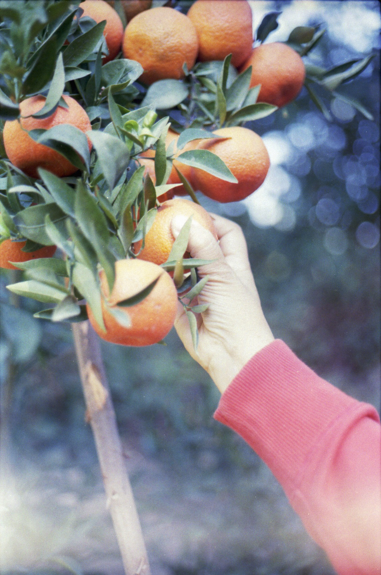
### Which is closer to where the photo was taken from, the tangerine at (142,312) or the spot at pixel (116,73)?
The tangerine at (142,312) is in front.

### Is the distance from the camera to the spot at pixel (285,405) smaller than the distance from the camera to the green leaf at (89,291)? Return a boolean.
False

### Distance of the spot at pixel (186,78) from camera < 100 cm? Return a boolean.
True

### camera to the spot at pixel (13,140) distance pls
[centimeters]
47.7 cm, roughly.

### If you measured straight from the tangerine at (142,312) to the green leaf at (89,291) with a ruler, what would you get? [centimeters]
Best guess: 4.3 cm.

